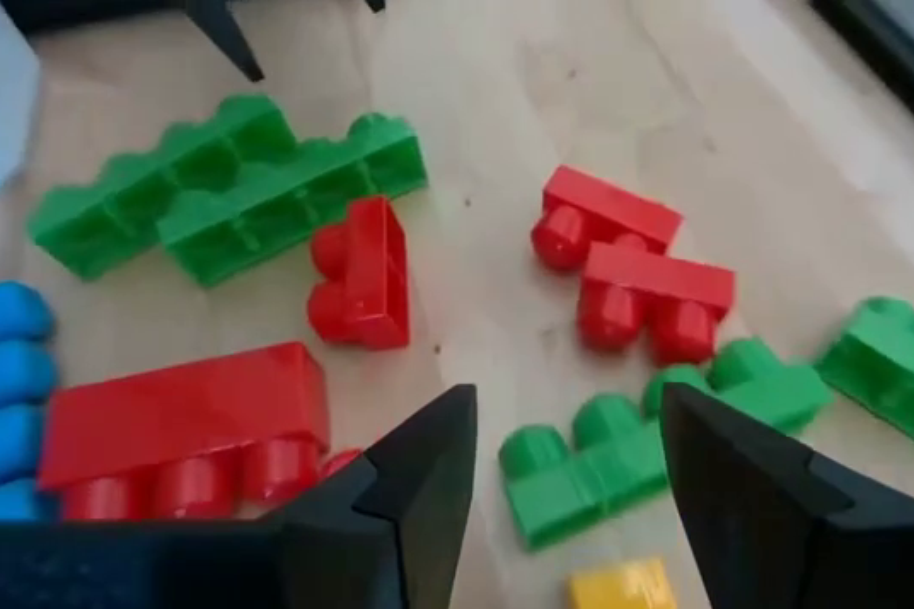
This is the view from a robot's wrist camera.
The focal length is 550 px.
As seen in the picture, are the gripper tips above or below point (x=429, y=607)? above
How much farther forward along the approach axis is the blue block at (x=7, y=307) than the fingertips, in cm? 12.0 centimetres
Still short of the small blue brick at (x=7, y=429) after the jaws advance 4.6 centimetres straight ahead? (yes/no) yes
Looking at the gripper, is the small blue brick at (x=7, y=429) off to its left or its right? left
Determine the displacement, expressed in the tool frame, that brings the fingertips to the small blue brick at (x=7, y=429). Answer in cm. 20.3 centimetres left, then 5.9 centimetres down, then 8.1 centimetres forward
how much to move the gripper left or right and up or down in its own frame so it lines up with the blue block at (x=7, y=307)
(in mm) 225 millimetres left, then 25 millimetres down
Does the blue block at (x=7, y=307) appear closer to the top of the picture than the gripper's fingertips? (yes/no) yes
